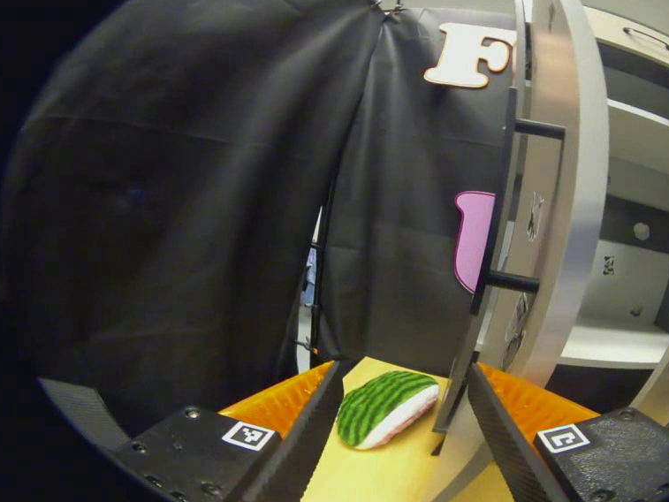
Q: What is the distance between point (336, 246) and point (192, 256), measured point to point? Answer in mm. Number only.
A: 359
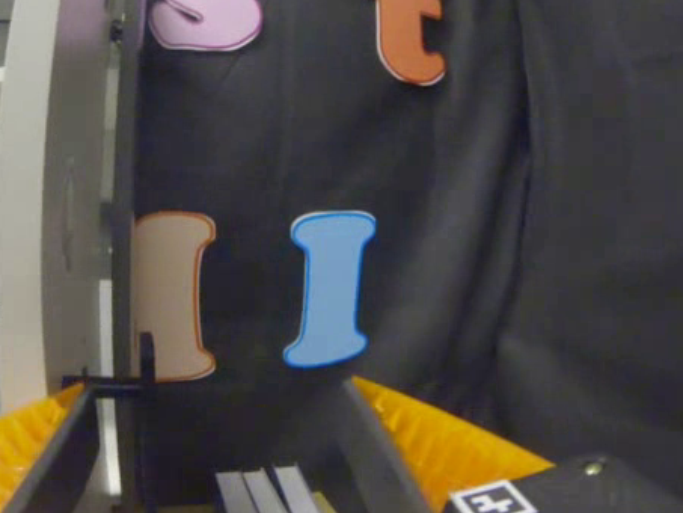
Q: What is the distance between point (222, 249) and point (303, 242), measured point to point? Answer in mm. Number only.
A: 118
